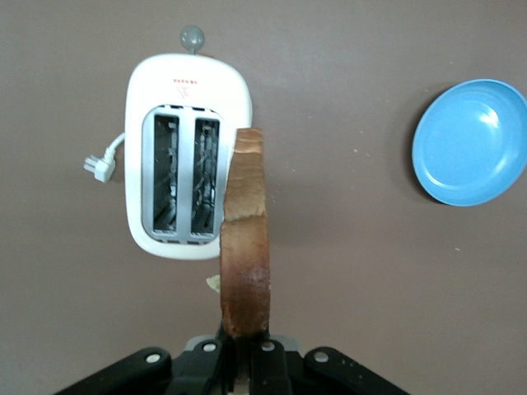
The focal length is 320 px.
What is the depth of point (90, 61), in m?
0.443
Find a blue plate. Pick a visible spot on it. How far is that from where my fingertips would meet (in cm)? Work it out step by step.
Where the fingertips would meet: at (246, 321), depth ≈ 16.4 cm
Blue plate: at (469, 150), depth ≈ 51.3 cm
Forward = object depth - fingertip depth = 51.3 - 16.4 = 34.9 cm
Right of the fingertips ≈ 34.1 cm
Down from the fingertips ≈ -14.5 cm
Straight-line distance = sqrt(forward^2 + right^2 + down^2) = sqrt(34.9^2 + 34.1^2 + (-14.5)^2) = 50.9 cm
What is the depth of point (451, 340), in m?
0.623
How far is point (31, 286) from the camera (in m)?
0.525
